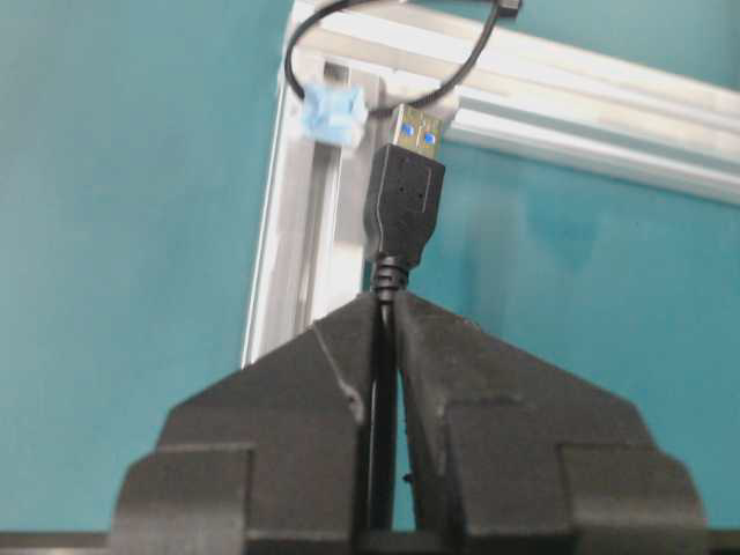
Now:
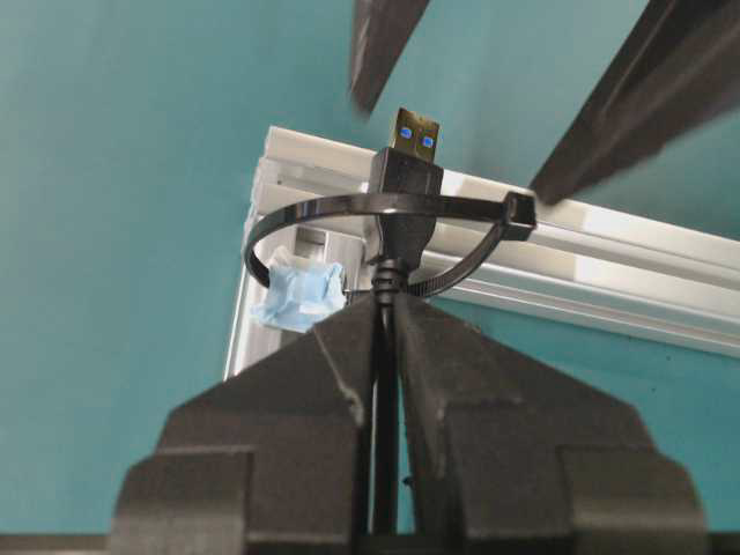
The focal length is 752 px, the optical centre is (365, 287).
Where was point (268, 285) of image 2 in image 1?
[303, 101]
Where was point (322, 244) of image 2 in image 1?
[345, 77]
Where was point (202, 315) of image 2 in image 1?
[245, 148]
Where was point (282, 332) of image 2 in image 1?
[316, 144]
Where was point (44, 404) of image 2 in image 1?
[118, 213]
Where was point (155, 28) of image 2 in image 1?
out of view
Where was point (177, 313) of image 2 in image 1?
[224, 147]
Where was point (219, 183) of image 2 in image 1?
[254, 43]
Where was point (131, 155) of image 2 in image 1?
[179, 18]
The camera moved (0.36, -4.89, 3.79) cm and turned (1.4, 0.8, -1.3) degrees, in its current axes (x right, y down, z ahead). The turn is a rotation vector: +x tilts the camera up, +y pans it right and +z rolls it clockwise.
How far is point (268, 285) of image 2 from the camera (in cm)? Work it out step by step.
Same point in image 1: (303, 101)
Lens distortion: small
With the camera's turn undone = (303, 101) rotated by (-1.4, -0.8, 1.3) degrees = (297, 119)
Disparity in y = 119 - 285 = -166 px
Pixels from centre = 119 - 287 = -168 px
Depth = (focal length * move down - pixels from centre * move ahead) / disparity = (752 * (-4.89) - (-168) * 3.79) / (-166) = (-3677.28 - (-636.72)) / (-166) = -3040.56 / (-166) = 18.3 cm
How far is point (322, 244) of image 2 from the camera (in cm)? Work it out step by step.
Same point in image 1: (345, 77)
Lens distortion: small
With the camera's turn undone = (345, 77) rotated by (-1.4, -0.8, 1.3) degrees = (339, 96)
Disparity in y = 96 - 244 = -148 px
Pixels from centre = 96 - 287 = -191 px
Depth = (focal length * move down - pixels from centre * move ahead) / disparity = (752 * (-4.89) - (-191) * 3.79) / (-148) = (-3677.28 - (-723.89)) / (-148) = -2953.39 / (-148) = 20.0 cm
